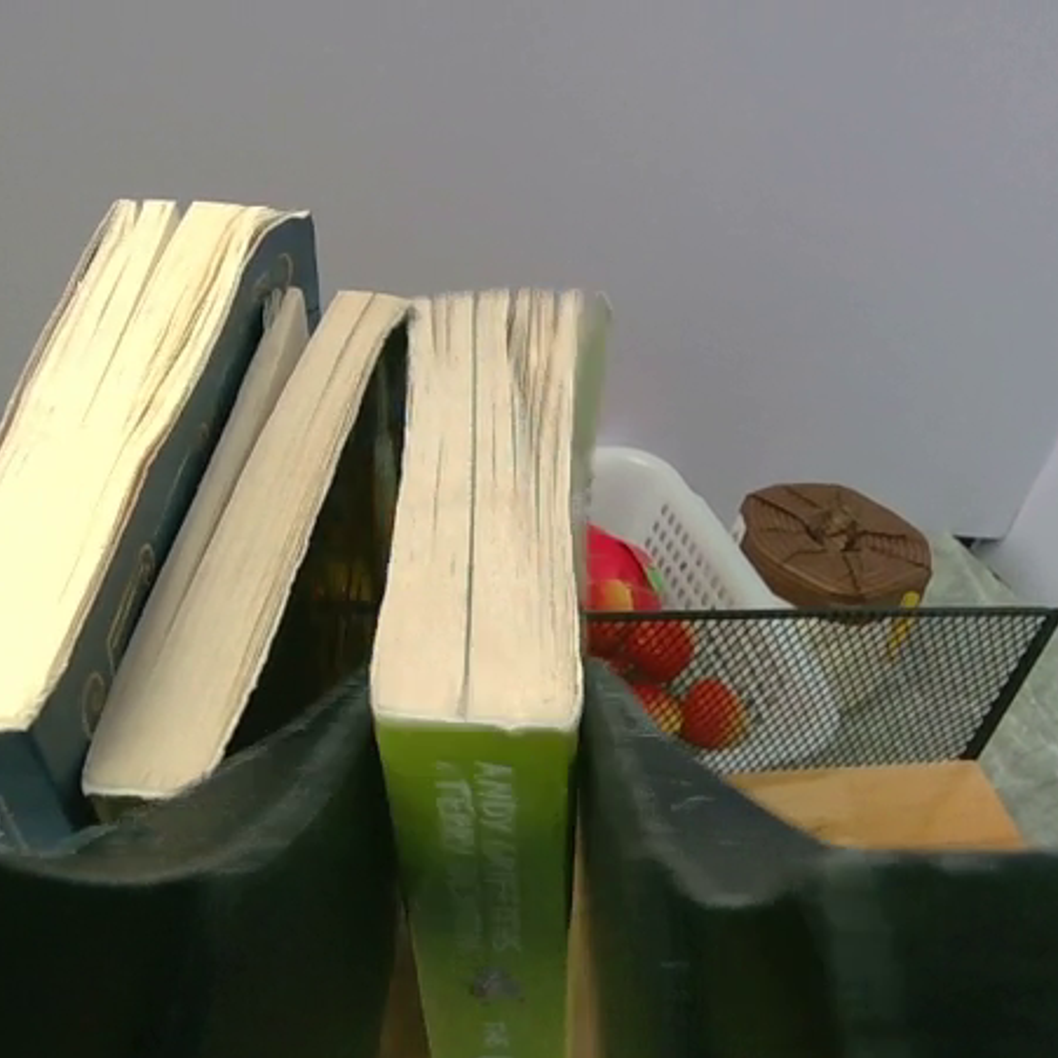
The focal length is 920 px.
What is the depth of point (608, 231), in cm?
50.3
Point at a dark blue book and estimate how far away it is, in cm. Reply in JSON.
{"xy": [95, 376], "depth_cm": 13.8}
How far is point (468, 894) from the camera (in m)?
0.130
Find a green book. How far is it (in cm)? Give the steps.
Position in the image: (475, 690)
Opposite edges: (375, 702), (581, 712)
Size in pixels = sqrt((581 - 375)^2 + (712 - 702)^2) = 206 px
Actual size: about 2.5 cm
Depth = focal length * actual size / size in pixels = 920 * 2.5 / 206 = 11.2 cm
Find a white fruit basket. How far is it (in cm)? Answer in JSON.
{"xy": [641, 505], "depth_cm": 61.5}
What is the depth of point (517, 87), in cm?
43.8
